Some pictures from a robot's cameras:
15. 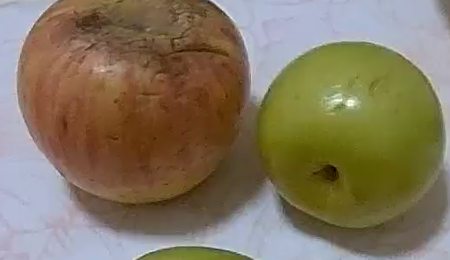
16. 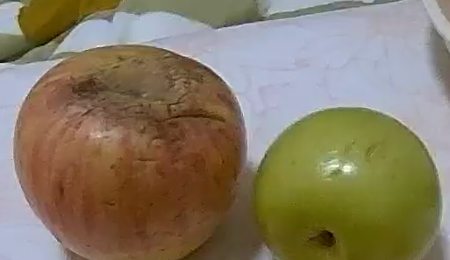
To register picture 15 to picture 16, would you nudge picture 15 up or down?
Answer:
Down
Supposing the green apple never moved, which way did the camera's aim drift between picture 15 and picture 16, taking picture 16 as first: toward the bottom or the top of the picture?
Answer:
The bottom
